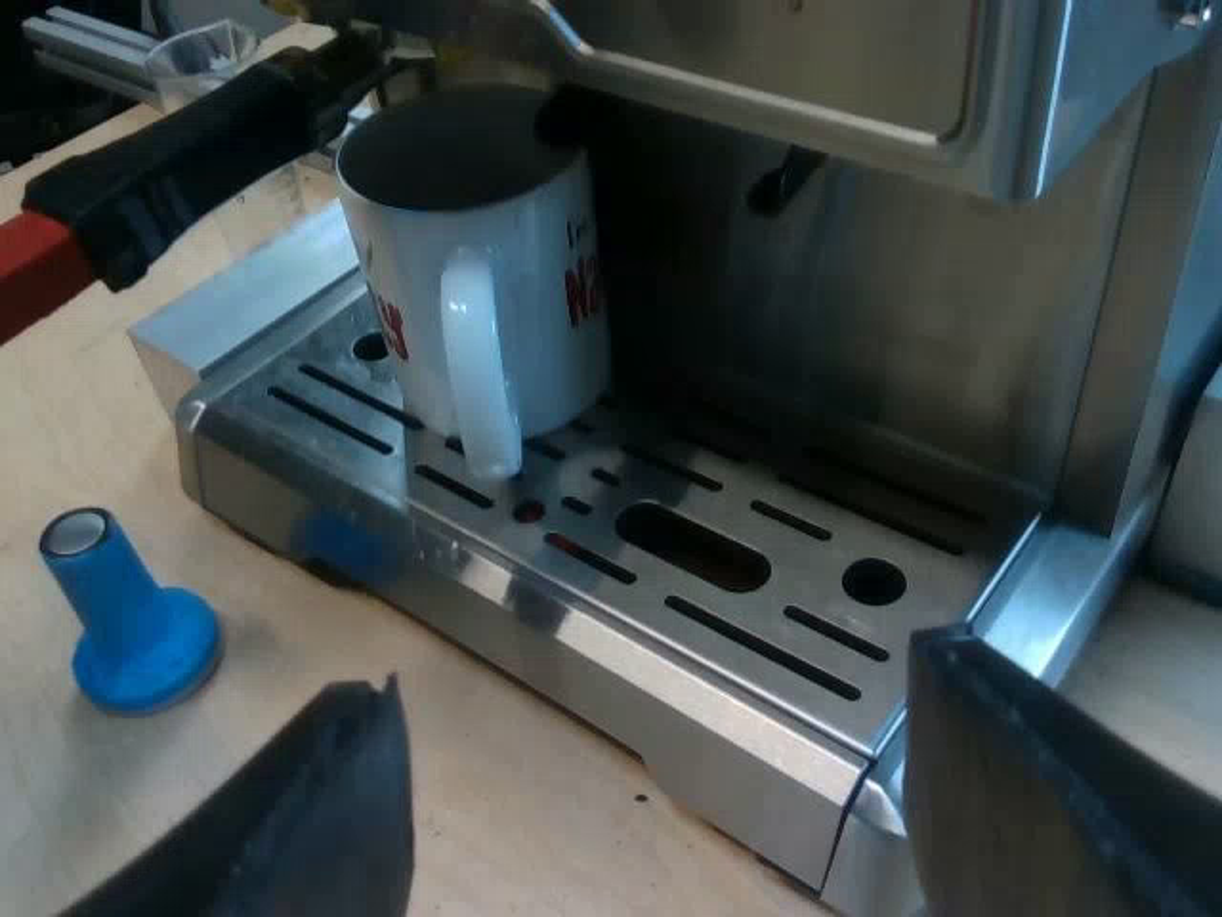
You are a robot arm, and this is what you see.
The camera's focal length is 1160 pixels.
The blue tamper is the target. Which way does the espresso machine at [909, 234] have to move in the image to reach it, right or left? left
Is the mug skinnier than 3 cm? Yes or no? no
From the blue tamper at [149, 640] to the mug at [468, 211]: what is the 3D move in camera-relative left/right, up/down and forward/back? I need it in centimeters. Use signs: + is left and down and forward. [-11.9, -13.6, -6.3]
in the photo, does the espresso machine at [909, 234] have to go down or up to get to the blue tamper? down
